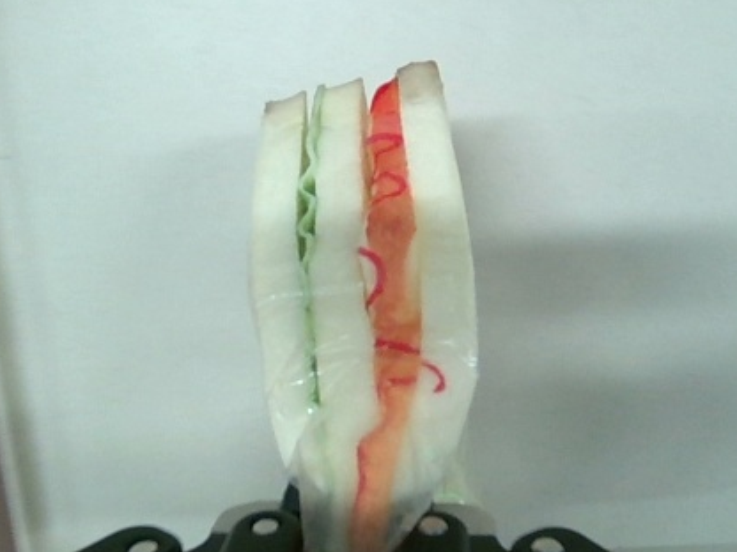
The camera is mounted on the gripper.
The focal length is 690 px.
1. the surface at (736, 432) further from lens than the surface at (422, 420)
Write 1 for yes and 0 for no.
1
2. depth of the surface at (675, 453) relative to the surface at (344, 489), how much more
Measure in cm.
14.0
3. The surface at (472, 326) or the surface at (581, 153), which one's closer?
surface at (472, 326)
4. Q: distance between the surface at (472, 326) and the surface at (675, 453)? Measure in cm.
17.5
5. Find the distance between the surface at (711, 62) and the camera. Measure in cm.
23.2
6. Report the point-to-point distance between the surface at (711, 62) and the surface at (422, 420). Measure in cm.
18.4
